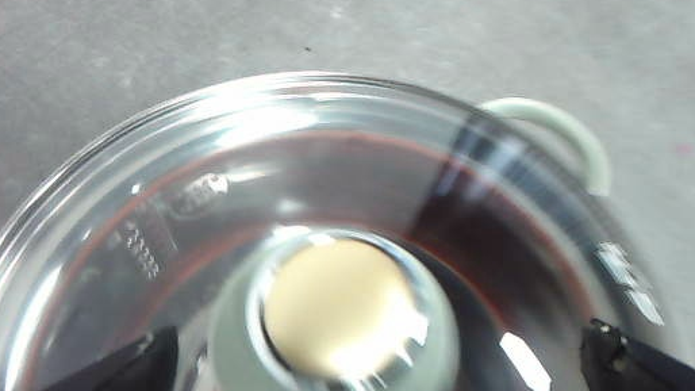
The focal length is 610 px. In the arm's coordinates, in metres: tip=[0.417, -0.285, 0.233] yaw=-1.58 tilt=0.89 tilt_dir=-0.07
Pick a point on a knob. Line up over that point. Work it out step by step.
Knob: pixel (340, 314)
Going straight down, the gripper lands at: (374, 380)
Error right in the image: about -0.009 m
Error up in the image: about 0.015 m
Image right, in the arm's axes = (cos(yaw), sin(yaw)) = (cos(-1.58), sin(-1.58)) = (-0.009, -1.000)
Image up, in the arm's axes = (-sin(yaw), cos(yaw)) = (1.000, -0.009)
Move = error right * image right + error up * image up = -0.009 * (-0.009, -1.000) + 0.015 * (1.000, -0.009) = (0.015, 0.009) m
Goal = tip + move = (0.417, -0.285) + (0.015, 0.009) = (0.432, -0.276) m
Distance to move = sqrt(0.015^2 + 0.009^2) = 0.017 m
Lined up before the move (within 0.02 m)? 0.017 < 0.02, so yes
